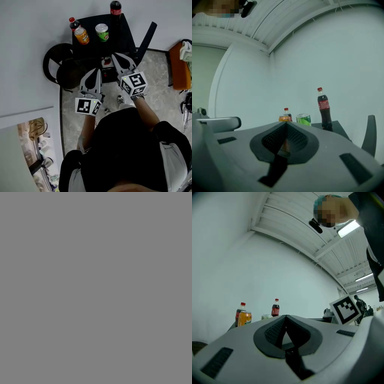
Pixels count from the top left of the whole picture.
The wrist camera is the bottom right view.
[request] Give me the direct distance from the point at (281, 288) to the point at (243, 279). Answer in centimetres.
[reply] Somewhere around 57.1 cm.
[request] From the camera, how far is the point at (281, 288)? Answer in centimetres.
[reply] Around 90.9 cm.
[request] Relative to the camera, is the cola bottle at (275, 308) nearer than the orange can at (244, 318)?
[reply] No
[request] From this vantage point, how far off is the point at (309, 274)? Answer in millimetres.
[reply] 1434 mm, roughly.
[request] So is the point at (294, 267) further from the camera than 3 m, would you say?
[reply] No
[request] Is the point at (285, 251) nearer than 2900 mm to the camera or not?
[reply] Yes
